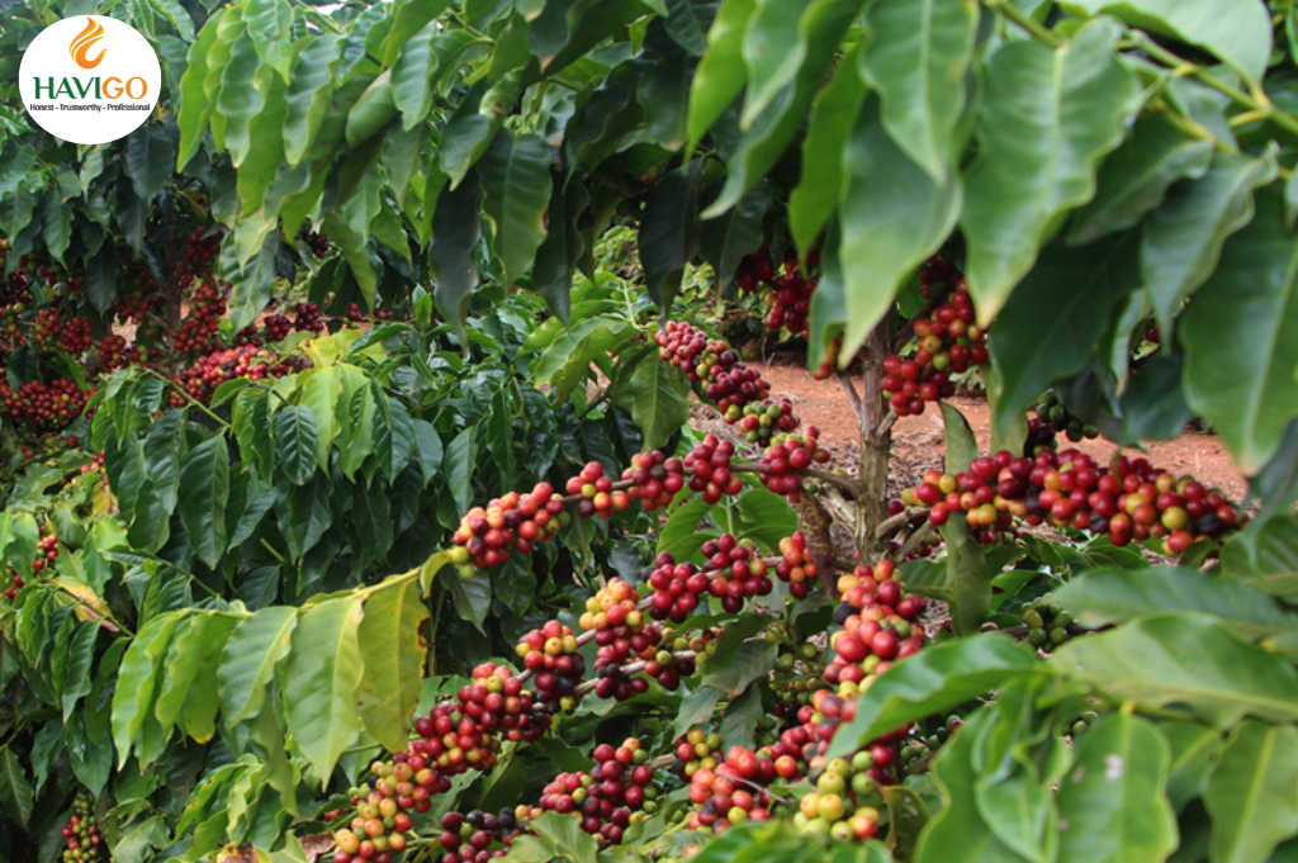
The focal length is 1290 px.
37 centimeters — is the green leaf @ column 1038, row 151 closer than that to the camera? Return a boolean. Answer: false
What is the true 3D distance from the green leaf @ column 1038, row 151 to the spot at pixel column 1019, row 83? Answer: ~37 millimeters
